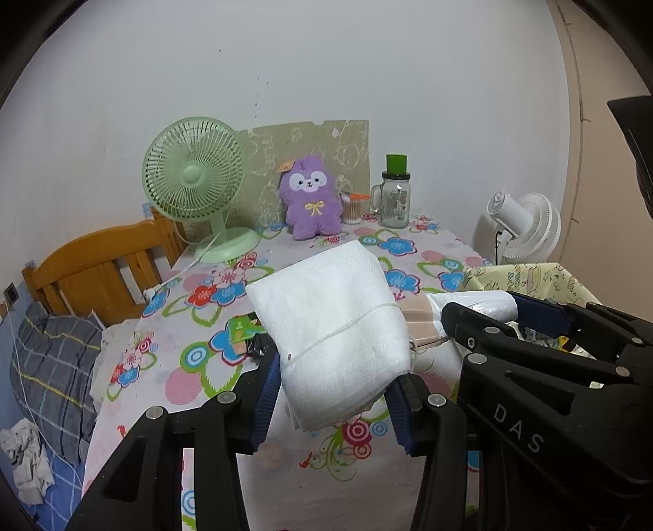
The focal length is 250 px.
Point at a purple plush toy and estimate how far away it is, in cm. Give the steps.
Location: (307, 188)
Opposite edges: (285, 204), (336, 191)
Apparent size = √((336 - 285)² + (204 - 191)²) = 53 px
Physical size ≈ 12.6 cm
Distance from the camera = focal length · physical size / apparent size = 250 · 12.6 / 53 = 59.4 cm
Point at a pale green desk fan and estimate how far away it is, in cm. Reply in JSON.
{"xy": [194, 166], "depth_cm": 37.0}
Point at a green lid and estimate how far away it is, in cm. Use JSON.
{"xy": [395, 163], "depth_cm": 53.6}
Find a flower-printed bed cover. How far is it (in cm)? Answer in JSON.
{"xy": [341, 476], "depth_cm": 17.7}
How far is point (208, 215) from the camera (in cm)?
46.2
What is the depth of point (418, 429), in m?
0.07
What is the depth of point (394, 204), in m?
0.58
